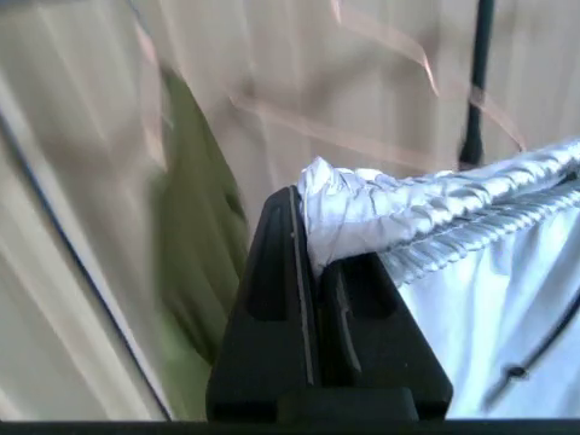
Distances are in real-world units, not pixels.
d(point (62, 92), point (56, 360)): 57.2 centimetres
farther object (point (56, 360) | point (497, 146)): Point (497, 146)
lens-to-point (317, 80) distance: 71.4 centimetres
